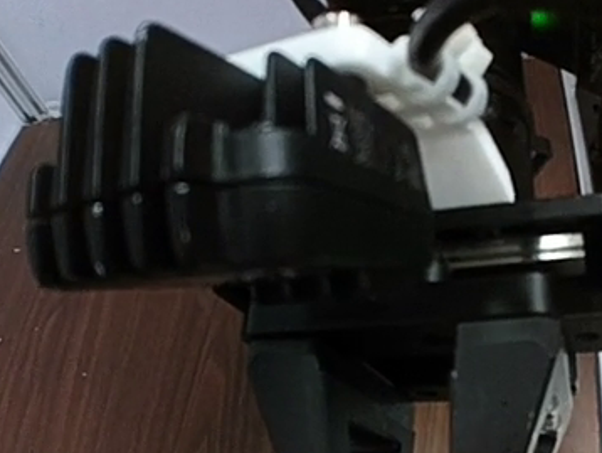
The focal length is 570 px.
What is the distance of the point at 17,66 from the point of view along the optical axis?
75.0cm

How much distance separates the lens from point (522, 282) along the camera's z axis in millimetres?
103

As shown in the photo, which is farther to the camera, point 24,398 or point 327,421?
point 24,398

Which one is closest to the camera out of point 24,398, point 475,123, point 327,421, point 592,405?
point 475,123

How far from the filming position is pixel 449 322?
10.8 centimetres

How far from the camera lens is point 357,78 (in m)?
0.067

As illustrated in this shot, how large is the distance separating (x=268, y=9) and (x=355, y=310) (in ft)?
1.871

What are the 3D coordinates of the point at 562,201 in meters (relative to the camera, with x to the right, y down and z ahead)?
(0.053, -0.006, 0.107)

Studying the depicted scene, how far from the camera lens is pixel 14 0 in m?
0.657

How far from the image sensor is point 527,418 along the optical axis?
9.5cm

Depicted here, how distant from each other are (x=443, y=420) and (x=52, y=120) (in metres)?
0.649

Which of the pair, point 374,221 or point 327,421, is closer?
point 374,221

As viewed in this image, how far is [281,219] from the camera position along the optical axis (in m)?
0.049

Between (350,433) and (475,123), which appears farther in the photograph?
(350,433)

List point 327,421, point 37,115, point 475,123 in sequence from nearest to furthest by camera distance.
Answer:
point 475,123 < point 327,421 < point 37,115

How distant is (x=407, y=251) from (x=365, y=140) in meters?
0.019

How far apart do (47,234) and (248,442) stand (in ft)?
1.163

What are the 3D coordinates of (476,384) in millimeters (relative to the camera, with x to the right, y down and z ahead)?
(33, 30, 100)

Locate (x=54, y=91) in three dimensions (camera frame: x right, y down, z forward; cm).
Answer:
(-36.8, -20.3, 77.9)

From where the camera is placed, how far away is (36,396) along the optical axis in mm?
460

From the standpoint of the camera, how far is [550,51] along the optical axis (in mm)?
184

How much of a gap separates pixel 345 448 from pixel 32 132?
2.487 feet

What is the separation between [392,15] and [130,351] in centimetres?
39.0
